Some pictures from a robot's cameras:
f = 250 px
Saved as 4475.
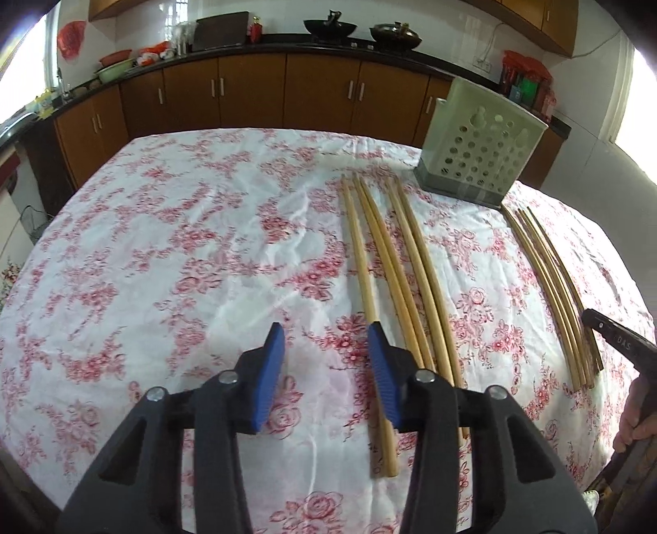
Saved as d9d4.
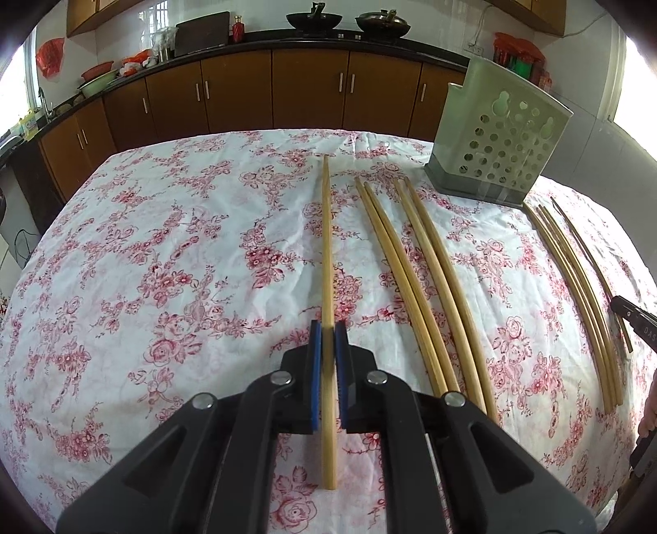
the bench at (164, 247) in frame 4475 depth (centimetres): 17.8
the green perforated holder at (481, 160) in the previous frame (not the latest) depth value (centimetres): 23.6
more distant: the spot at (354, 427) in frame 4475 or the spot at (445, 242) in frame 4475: spot at (445, 242) in frame 4475
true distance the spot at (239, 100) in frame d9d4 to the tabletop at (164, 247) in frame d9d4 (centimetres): 131.0
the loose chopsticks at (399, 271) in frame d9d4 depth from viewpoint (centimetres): 15.6
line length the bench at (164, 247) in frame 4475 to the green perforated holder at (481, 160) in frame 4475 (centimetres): 33.8
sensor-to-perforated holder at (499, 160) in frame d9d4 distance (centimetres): 19.2
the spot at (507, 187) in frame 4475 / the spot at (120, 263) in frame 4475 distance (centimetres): 43.8
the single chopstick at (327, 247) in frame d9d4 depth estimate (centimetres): 16.7
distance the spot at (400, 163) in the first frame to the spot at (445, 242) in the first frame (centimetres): 15.3
